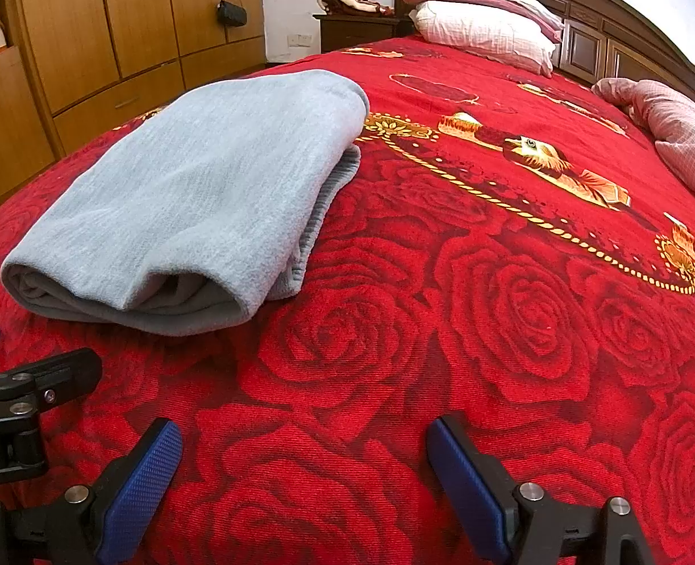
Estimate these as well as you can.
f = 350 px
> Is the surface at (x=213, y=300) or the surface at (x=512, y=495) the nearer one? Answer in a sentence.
I'd say the surface at (x=512, y=495).
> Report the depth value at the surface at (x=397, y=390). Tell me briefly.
Estimated at 0.114 metres.
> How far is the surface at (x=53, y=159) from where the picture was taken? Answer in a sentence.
It's about 1.089 metres away.
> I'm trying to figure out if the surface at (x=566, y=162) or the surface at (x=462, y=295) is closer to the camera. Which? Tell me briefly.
the surface at (x=462, y=295)
